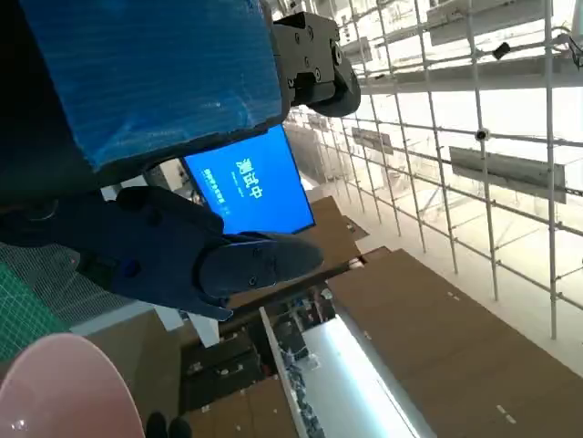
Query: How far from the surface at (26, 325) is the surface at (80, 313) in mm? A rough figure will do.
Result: 978 millimeters.
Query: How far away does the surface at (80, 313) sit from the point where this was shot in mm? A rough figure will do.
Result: 1233 millimeters.
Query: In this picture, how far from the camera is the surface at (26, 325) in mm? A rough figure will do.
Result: 386 millimeters.
